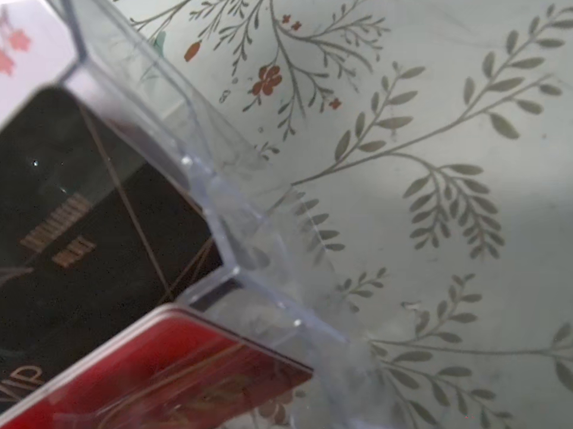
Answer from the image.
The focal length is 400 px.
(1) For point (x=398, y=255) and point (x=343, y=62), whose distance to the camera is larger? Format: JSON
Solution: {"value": "point (x=343, y=62)"}
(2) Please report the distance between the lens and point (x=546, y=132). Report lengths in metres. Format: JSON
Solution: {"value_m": 0.120}
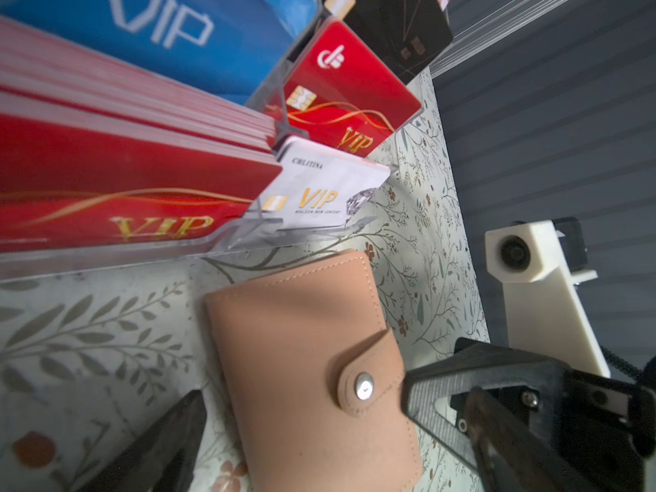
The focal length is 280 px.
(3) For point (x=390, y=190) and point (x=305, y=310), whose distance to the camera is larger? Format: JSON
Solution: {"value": "point (x=390, y=190)"}
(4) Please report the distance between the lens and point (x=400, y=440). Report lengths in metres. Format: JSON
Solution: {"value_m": 0.123}
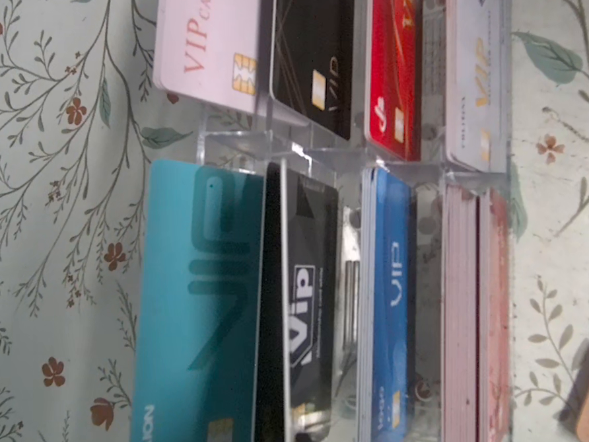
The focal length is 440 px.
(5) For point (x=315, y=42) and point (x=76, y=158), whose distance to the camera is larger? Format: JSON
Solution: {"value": "point (x=76, y=158)"}
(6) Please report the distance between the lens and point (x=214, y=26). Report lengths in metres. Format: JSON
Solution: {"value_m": 0.135}
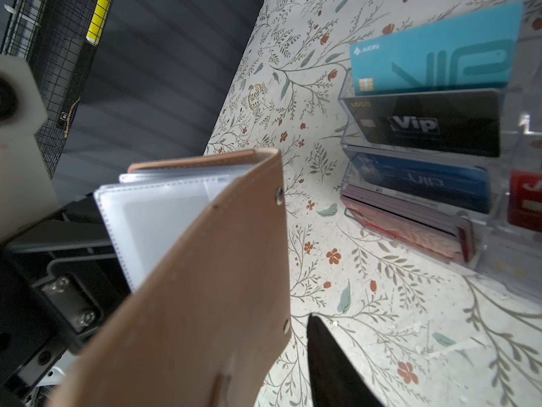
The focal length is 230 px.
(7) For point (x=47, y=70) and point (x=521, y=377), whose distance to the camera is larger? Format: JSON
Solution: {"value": "point (x=47, y=70)"}
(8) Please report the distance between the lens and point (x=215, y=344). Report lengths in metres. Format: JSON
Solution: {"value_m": 0.071}
